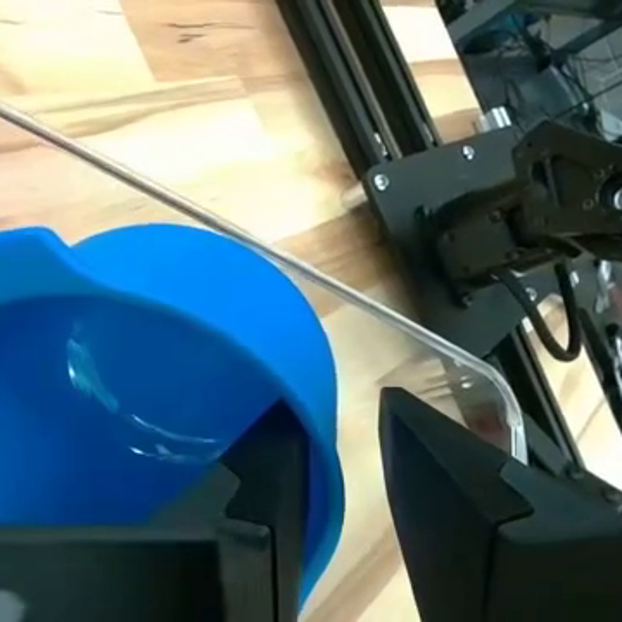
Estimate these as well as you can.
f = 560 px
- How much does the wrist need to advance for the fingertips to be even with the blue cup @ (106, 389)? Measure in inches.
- Approx. 0.6 inches.
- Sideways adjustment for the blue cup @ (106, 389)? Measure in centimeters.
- Around 5.2 centimeters left.
